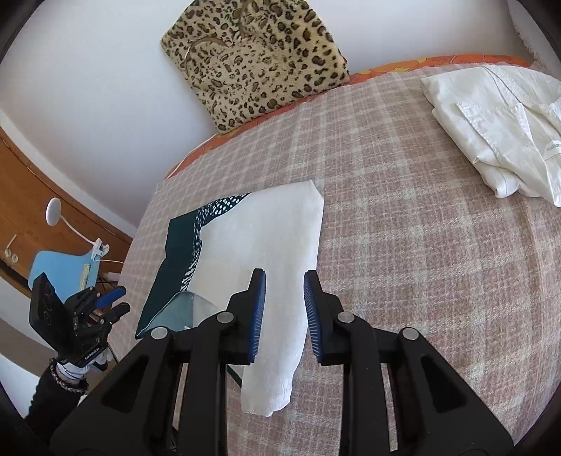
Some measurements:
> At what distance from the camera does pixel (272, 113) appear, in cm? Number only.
44
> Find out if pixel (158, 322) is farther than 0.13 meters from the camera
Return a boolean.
true
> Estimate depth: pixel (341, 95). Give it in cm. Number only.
32
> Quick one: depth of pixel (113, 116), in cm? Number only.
60
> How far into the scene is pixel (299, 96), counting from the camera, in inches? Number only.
16
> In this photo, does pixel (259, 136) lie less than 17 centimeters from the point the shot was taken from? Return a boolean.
false
